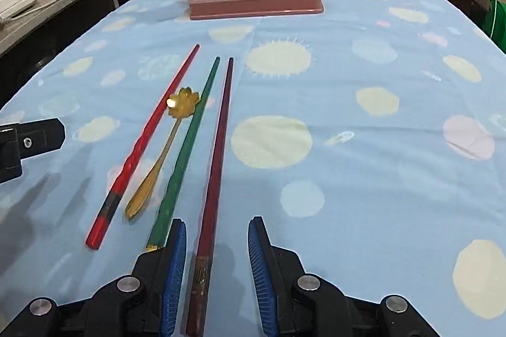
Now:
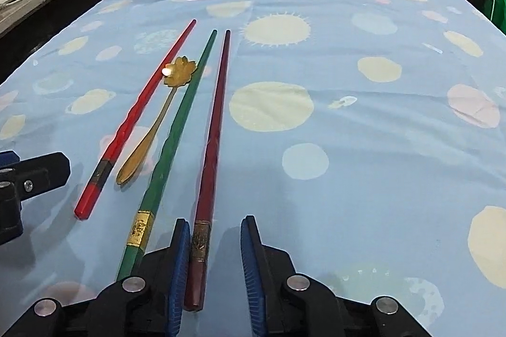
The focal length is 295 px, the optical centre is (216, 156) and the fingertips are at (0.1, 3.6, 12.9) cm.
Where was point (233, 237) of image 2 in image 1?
[232, 272]
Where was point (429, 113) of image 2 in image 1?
[424, 147]
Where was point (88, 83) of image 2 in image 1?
[94, 109]
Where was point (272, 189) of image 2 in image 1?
[271, 224]
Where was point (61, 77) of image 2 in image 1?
[67, 100]
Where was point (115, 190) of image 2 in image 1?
[123, 223]
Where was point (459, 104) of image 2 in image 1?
[454, 136]
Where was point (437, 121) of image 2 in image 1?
[431, 154]
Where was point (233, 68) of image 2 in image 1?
[235, 99]
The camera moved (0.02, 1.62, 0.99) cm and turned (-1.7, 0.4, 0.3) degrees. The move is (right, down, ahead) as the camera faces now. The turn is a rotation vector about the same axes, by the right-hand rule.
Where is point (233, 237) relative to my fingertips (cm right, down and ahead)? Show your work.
Same point in image 1: (232, 272)
Lens distortion: too large to triangulate
Depth by eye ≈ 12.8 cm
Right of the camera ≈ 0.8 cm
Down from the camera ≈ 3.7 cm
Offset = (right, down, depth) − fingertips = (0.8, 3.7, 12.8) − (0.1, 3.6, 12.9) = (0.7, 0.1, -0.1) cm
Between the fingers? yes
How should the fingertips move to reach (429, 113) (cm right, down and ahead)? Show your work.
Same point in image 1: (424, 147)
Lens distortion: too large to triangulate
Depth by eye ≈ 15.1 cm
Right of the camera ≈ 13.6 cm
Down from the camera ≈ -2.7 cm
Offset = (right, down, depth) − fingertips = (13.6, -2.7, 15.1) − (0.1, 3.6, 12.9) = (13.5, -6.3, 2.2) cm
Between the fingers? no
